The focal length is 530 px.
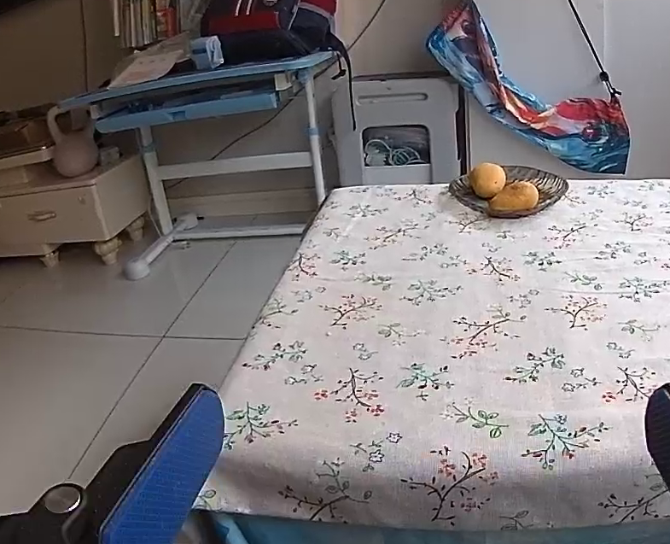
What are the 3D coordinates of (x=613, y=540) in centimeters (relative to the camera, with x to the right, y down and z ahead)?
(19.0, 20.0, 30.6)

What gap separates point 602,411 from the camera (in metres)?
0.305

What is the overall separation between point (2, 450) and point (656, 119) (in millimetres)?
1919

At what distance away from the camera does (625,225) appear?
1.783 ft

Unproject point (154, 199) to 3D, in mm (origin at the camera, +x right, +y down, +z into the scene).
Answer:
(-626, -238, 1729)

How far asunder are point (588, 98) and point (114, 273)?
61.63 inches

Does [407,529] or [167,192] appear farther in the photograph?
[167,192]

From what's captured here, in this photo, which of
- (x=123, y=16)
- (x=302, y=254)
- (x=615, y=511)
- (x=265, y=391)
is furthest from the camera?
(x=123, y=16)

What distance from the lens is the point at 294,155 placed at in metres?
1.589

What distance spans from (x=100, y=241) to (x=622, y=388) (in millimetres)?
1677

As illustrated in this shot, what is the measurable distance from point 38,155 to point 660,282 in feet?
5.919

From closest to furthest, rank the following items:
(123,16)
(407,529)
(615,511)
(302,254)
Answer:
(615,511) → (407,529) → (302,254) → (123,16)

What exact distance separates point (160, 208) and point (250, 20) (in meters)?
0.790

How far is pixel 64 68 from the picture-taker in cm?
179.4

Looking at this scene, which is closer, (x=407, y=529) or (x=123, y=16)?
(x=407, y=529)

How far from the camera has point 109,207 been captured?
1.634 metres

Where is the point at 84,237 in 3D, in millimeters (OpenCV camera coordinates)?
(-863, -103, 1658)

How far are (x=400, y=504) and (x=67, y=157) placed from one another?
1660 millimetres

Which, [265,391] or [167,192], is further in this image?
[167,192]

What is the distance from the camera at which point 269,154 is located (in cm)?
175.5

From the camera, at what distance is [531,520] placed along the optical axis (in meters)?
0.284

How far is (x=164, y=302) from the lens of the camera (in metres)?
1.441

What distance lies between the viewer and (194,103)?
1.292 metres
